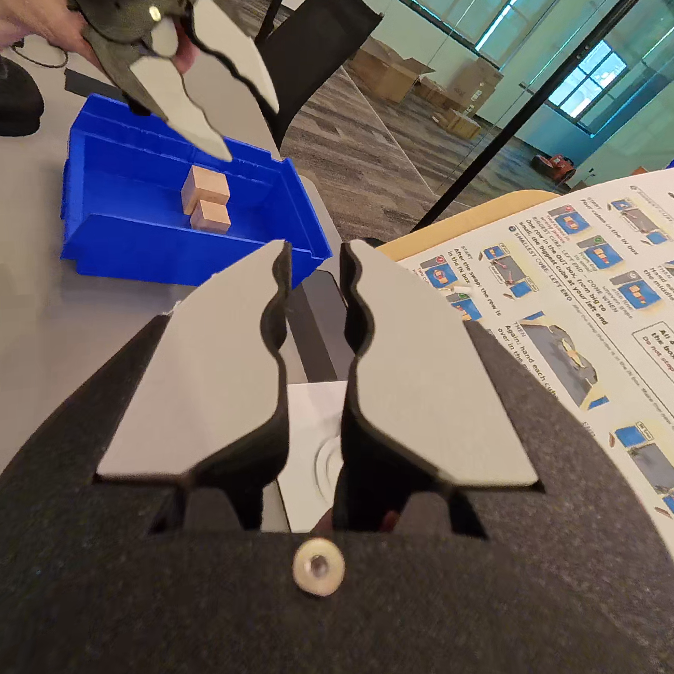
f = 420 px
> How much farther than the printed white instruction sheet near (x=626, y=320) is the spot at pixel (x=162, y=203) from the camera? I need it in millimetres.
201
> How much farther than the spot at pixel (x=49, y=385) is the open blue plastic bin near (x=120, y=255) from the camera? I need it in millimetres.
57
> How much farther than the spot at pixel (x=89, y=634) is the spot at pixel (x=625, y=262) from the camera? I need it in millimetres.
326
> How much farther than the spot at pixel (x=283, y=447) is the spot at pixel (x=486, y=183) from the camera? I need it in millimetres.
4427
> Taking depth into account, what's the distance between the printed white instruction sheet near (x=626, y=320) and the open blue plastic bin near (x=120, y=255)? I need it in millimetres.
469
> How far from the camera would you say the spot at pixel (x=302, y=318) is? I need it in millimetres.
586
